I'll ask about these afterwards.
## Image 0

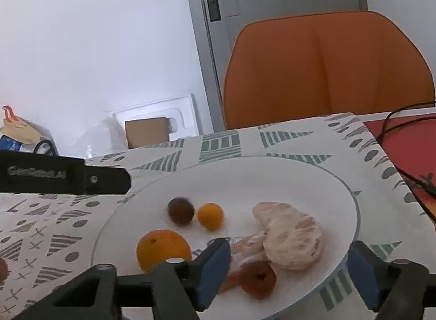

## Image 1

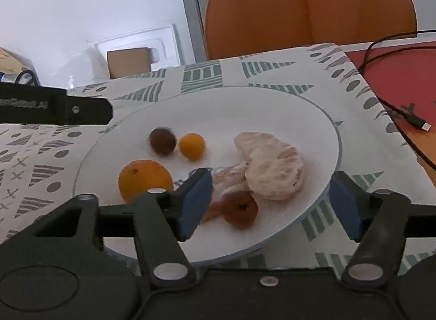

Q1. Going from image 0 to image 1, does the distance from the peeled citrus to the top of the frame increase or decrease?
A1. decrease

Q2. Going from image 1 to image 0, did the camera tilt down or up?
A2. up

